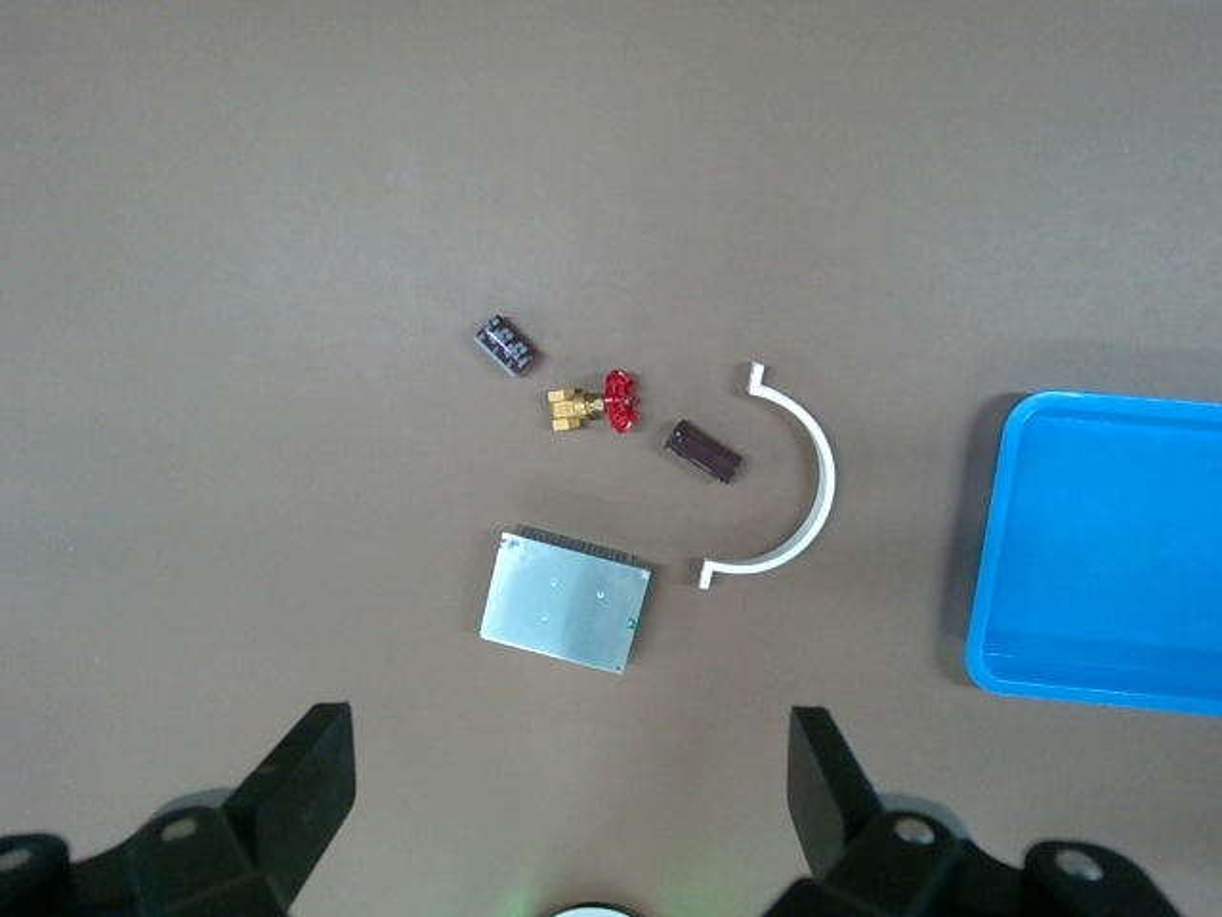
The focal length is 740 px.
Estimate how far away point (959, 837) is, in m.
0.104
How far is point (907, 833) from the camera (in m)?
0.103
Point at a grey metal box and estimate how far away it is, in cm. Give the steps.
Pixel: (564, 604)
Endpoints: (491, 579), (641, 618)
Size in the image = √((641 − 491)² + (618 − 579)²) = 155 px
Real size ≈ 13.2 cm
Depth = focal length × real size ÷ size in the image = 740 × 13.2 ÷ 155 = 63.0 cm
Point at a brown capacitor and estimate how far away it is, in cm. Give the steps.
Pixel: (703, 449)
Endpoints: (673, 431), (737, 474)
Size in the image = √((737 − 673)² + (474 − 431)²) = 77 px
Real size ≈ 6.4 cm
Depth = focal length × real size ÷ size in the image = 740 × 6.4 ÷ 77 = 61.5 cm
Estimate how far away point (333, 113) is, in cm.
61.5
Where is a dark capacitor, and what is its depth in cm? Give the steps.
Pixel: (503, 346)
Endpoints: (484, 322), (528, 366)
Size in the image = √((528 − 484)² + (366 − 322)²) = 62 px
Real size ≈ 5.1 cm
Depth = focal length × real size ÷ size in the image = 740 × 5.1 ÷ 62 = 60.9 cm
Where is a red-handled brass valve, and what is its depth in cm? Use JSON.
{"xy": [594, 404], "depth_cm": 61.8}
